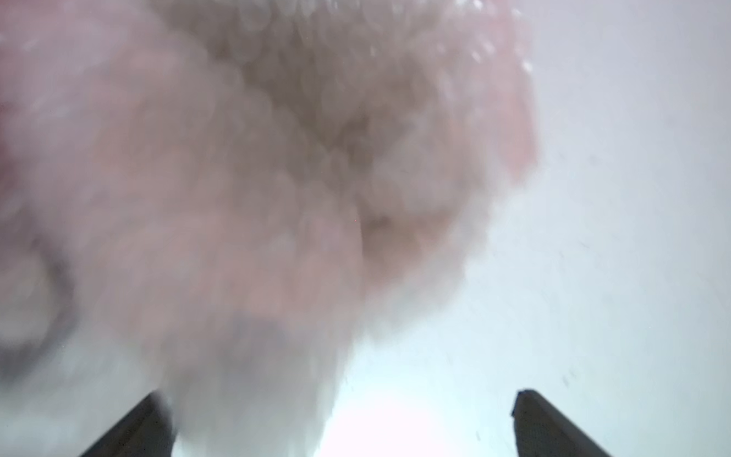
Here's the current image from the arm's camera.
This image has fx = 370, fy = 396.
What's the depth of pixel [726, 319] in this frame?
around 222 millimetres
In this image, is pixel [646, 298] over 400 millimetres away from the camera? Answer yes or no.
no
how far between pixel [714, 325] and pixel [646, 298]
around 47 millimetres
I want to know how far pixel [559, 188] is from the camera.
around 192 millimetres
